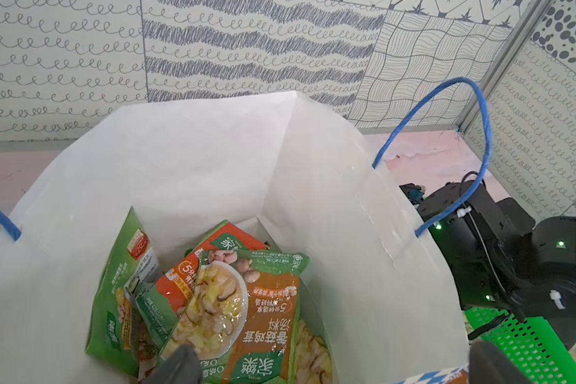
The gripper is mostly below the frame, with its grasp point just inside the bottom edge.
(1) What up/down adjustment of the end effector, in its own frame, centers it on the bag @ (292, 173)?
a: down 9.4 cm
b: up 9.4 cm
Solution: a
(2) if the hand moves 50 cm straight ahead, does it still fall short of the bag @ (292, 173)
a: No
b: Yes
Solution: a
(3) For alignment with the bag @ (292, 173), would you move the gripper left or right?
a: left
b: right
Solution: a
